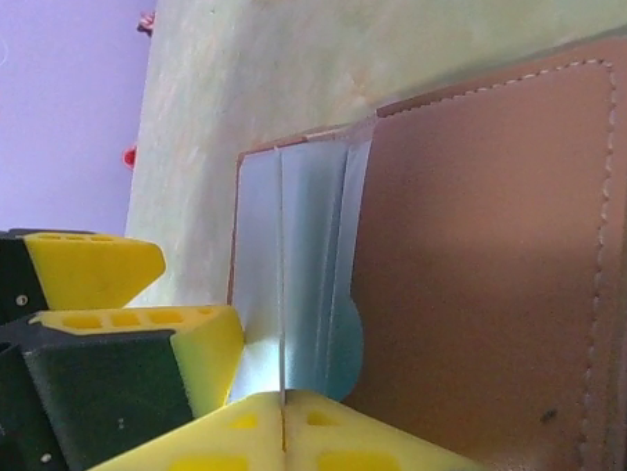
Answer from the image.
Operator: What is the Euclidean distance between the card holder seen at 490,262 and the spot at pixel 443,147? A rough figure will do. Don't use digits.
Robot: Two centimetres.
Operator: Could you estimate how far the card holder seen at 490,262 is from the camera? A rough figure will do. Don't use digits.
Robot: Eight centimetres.
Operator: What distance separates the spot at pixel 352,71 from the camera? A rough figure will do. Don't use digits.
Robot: Fifteen centimetres.
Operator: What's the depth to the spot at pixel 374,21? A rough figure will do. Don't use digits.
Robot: Fourteen centimetres.
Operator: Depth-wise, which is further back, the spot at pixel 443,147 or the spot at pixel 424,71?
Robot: The spot at pixel 424,71.
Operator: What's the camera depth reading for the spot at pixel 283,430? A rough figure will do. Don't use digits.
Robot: Eight centimetres.
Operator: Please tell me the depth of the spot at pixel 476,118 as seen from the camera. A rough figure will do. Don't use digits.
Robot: Nine centimetres.
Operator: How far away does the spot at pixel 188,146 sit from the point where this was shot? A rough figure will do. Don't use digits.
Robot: Thirty-four centimetres.
